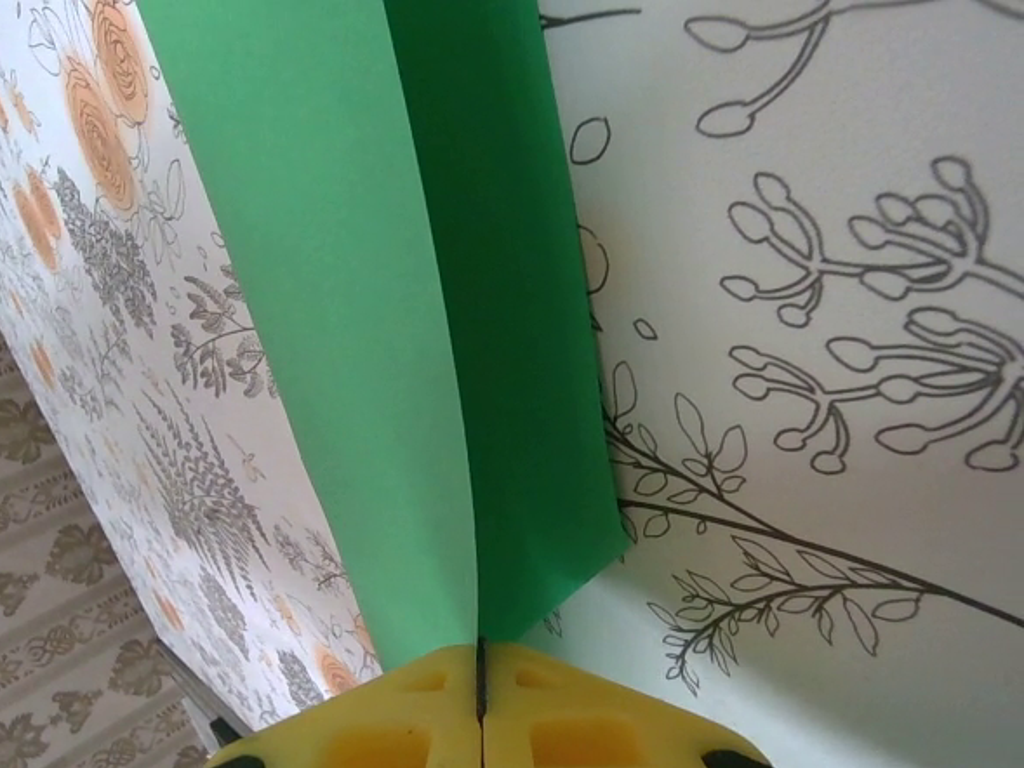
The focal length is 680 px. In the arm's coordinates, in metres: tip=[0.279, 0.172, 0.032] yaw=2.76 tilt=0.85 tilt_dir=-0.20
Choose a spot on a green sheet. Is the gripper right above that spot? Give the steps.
Green sheet: pixel (505, 478)
Spot straight below the gripper: (592, 586)
Gap right in the picture ≈ -0.005 m
Gap up in the picture ≈ 0.026 m
Picture right, in the arm's axes = (cos(yaw), sin(yaw)) = (cos(2.76), sin(2.76)) = (-0.928, 0.372)
Picture up, in the arm's axes = (-sin(yaw), cos(yaw)) = (-0.372, -0.928)
Move = gap right · picture right + gap up · picture up = -0.005 · (-0.928, 0.372) + 0.026 · (-0.372, -0.928) = (-0.005, -0.026) m
Goal = tip + move = (0.279, 0.172) + (-0.005, -0.026) = (0.274, 0.146) m
Distance to move = √((-0.005)² + (-0.026)²) = 0.026 m
Lined up (within 0.02 m)? 0.026 ≥ 0.02, so no
